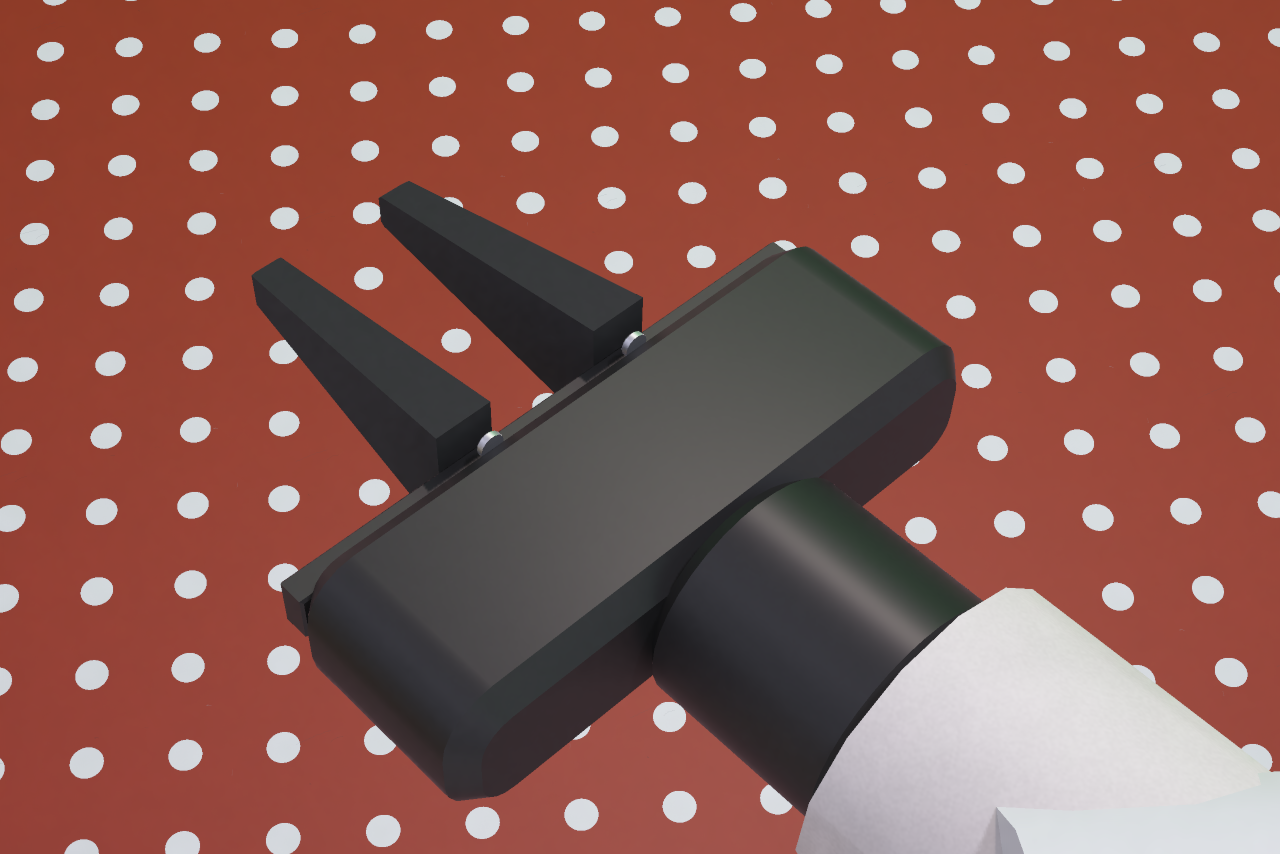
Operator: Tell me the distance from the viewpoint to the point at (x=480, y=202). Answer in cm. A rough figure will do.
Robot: About 139cm
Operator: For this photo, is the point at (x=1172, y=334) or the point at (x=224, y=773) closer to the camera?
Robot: The point at (x=224, y=773)
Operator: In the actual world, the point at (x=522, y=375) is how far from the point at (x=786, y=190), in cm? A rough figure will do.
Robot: About 24cm
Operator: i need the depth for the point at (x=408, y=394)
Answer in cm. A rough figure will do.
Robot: About 35cm
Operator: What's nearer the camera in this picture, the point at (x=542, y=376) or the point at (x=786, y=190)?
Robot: The point at (x=542, y=376)
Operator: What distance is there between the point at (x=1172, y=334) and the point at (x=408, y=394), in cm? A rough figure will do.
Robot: About 107cm
